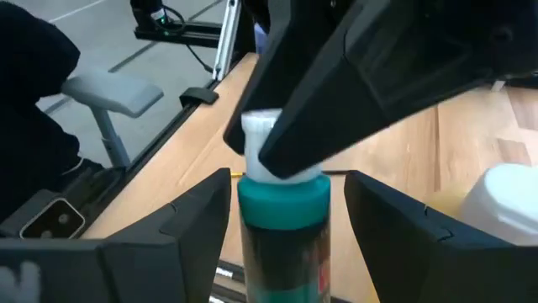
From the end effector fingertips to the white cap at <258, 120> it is 38 mm.
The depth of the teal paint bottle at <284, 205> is 87 mm.
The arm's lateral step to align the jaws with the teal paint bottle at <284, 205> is 5 mm to the left.
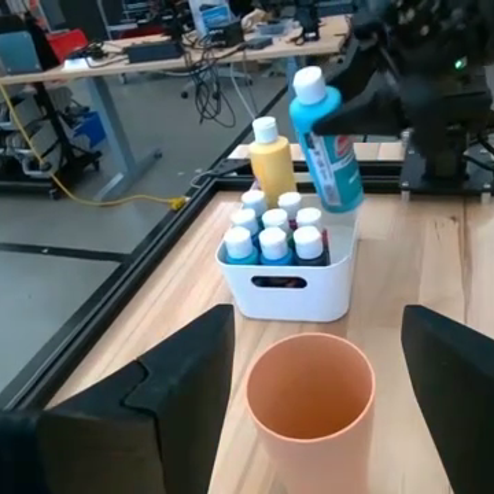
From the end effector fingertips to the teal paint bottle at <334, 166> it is 352 mm.
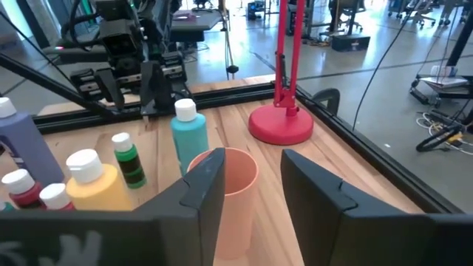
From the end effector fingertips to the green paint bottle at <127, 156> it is 329 mm.
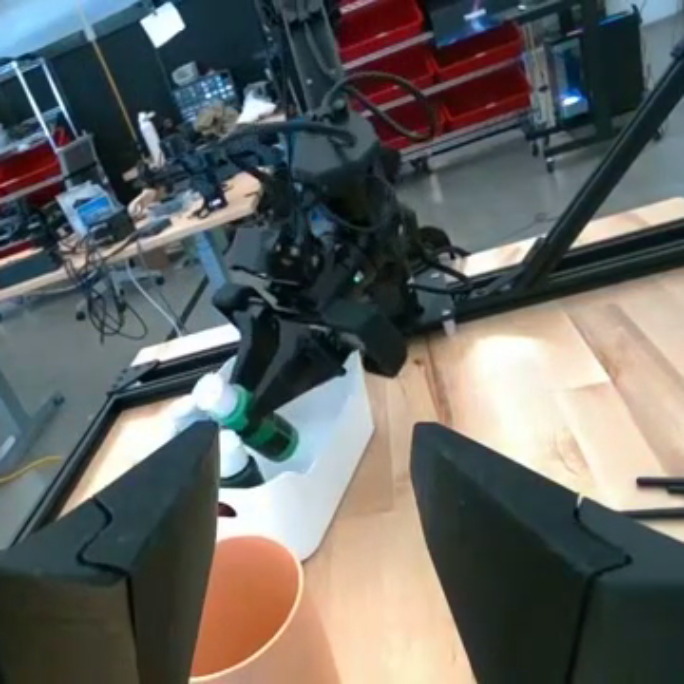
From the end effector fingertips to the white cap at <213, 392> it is 348 mm.
